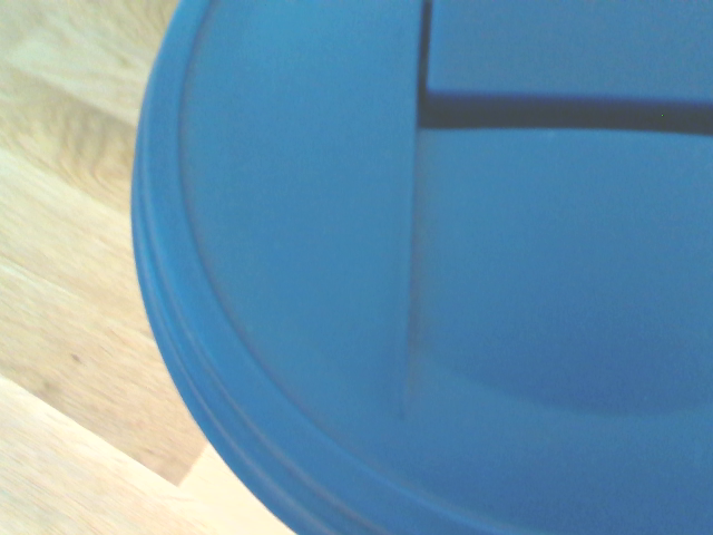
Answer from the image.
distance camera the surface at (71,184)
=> around 368 millimetres
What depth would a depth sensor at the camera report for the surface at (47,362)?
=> around 327 millimetres
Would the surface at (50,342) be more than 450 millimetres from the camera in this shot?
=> nope
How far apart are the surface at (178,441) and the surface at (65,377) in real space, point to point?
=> around 65 millimetres
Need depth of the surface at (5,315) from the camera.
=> around 337 millimetres
